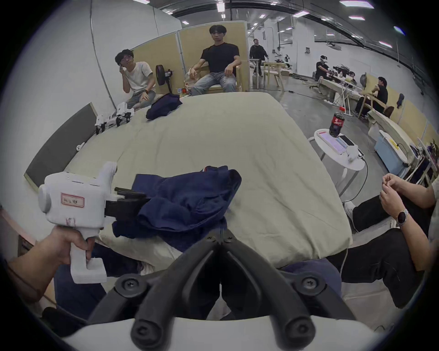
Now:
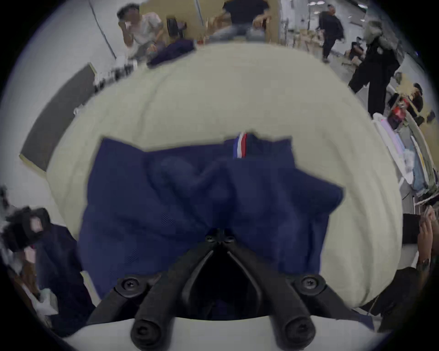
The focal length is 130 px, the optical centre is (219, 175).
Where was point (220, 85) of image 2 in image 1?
[200, 142]
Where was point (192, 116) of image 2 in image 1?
[187, 161]
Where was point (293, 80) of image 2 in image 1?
[244, 131]
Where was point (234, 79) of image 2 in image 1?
[208, 137]
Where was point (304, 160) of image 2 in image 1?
[240, 174]
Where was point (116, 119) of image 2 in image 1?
[135, 161]
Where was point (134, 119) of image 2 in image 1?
[151, 162]
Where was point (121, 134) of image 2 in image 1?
[144, 170]
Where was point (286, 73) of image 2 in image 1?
[240, 126]
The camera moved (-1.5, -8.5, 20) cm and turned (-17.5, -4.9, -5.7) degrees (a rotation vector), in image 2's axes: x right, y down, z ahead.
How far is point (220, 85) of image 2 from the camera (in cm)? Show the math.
In image 1: (200, 142)
Lens distortion: too large to triangulate
Estimated depth ≈ 24.4 cm
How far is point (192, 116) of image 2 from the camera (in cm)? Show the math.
In image 1: (187, 161)
Lens distortion: too large to triangulate
Estimated depth ≈ 20.7 cm
